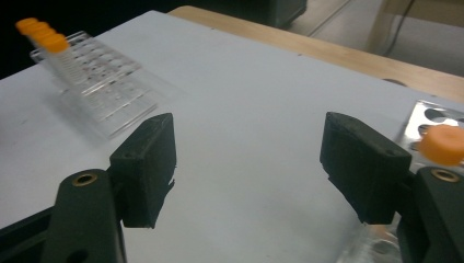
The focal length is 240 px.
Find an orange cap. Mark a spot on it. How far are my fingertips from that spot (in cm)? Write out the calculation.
Where the fingertips would meet: pixel (250, 145), depth ≈ 11.2 cm
Orange cap: pixel (54, 43), depth ≈ 24.1 cm
Forward = object depth − fingertip depth = 24.1 − 11.2 = 12.9 cm
Right of the fingertips ≈ -19.0 cm
Down from the fingertips ≈ -9.7 cm
Straight-line distance = √(forward² + right² + down²) = √(12.9² + (-19.0)² + (-9.7)²) = 24.9 cm
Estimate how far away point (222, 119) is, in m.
0.320
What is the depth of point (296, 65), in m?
0.392
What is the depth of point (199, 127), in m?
0.314
